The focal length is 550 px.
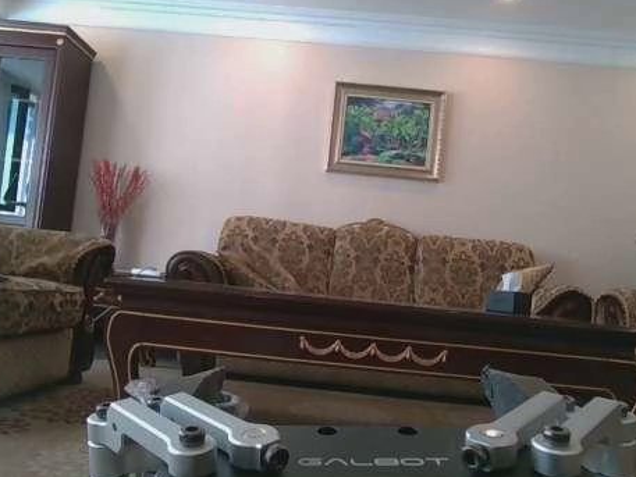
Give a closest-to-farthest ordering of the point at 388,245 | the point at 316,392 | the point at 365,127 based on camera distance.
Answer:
1. the point at 316,392
2. the point at 388,245
3. the point at 365,127

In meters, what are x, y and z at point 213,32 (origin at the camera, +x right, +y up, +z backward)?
(-0.762, 1.508, -4.035)

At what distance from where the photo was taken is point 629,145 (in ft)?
12.390

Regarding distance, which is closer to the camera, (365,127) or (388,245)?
(388,245)

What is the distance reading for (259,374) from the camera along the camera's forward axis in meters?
2.873

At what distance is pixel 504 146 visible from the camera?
150.61 inches

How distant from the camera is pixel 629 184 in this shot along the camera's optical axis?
373.9 cm

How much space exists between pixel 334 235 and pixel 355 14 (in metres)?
1.642

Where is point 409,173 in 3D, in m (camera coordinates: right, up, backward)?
(0.648, 0.458, -3.843)

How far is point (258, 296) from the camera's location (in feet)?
5.389

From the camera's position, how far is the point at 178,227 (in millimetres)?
3904

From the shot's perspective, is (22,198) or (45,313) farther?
(22,198)

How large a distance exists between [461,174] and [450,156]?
15.1 cm

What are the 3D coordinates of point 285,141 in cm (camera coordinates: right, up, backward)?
(-22.7, 69.4, -392.5)

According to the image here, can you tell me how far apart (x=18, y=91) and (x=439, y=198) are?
295.6 centimetres

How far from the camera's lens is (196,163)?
12.938 ft

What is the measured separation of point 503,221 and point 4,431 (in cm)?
315.8

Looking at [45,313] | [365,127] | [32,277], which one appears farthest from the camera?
[365,127]

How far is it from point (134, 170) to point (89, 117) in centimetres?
55.6

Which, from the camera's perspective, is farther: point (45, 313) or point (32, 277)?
point (32, 277)

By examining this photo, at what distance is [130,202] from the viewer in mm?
3852

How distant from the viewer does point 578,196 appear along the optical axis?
375.1 cm

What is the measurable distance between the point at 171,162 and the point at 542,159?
103.43 inches
